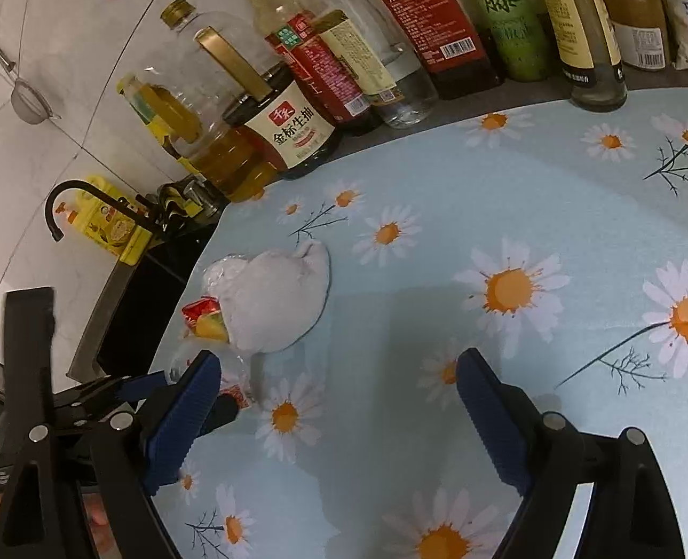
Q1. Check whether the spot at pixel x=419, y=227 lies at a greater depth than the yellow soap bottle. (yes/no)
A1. no

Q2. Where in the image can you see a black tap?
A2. x=80, y=184

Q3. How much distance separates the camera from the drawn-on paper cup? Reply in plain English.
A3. This photo doesn't show any drawn-on paper cup.

